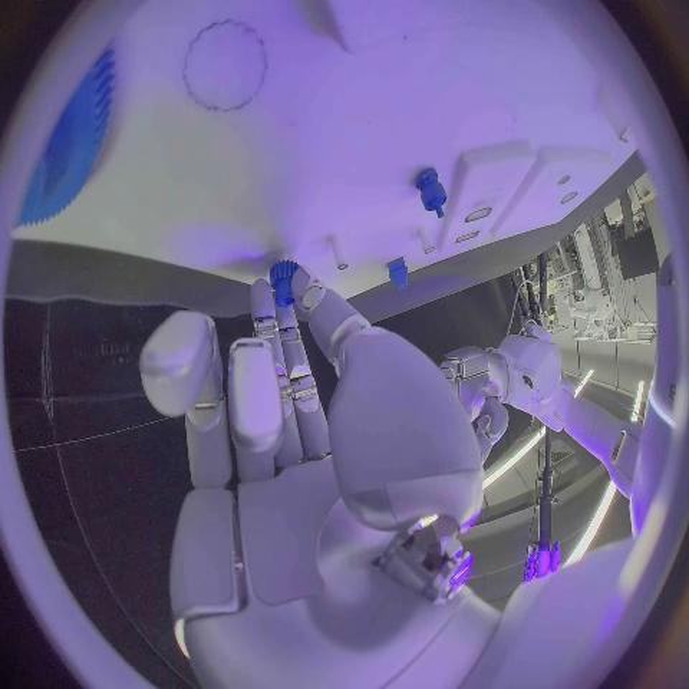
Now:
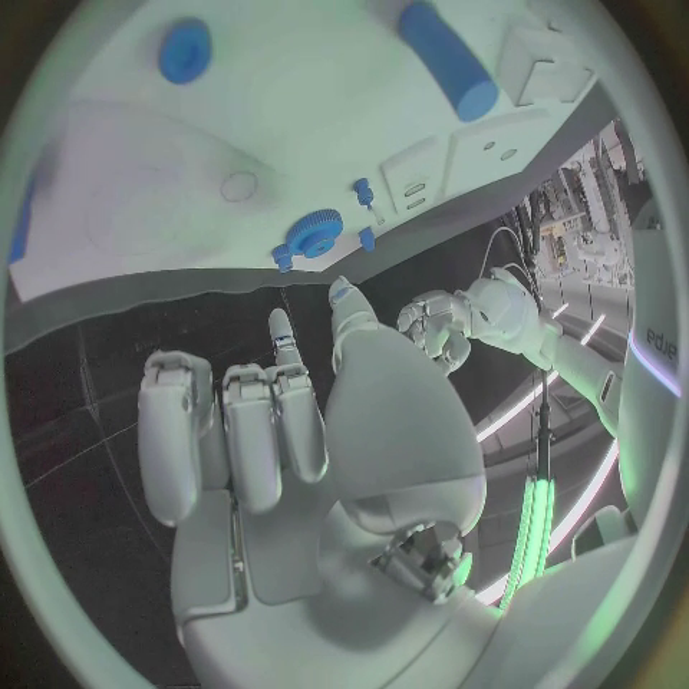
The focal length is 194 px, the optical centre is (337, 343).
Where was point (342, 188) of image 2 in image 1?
[401, 179]
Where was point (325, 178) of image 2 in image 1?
[389, 137]
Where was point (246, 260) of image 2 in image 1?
[229, 264]
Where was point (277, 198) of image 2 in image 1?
[301, 141]
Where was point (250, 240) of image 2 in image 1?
[238, 225]
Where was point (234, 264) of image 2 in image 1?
[211, 267]
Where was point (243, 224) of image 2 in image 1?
[228, 181]
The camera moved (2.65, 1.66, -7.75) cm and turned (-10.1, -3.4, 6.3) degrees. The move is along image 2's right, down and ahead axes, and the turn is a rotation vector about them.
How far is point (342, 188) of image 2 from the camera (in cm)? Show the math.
Same point in image 1: (401, 179)
Lens distortion: too large to triangulate
Depth by eye ~ 14.8 cm
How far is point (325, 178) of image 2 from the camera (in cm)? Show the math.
Same point in image 1: (389, 137)
Lens distortion: too large to triangulate
Depth by eye ~ 12.7 cm
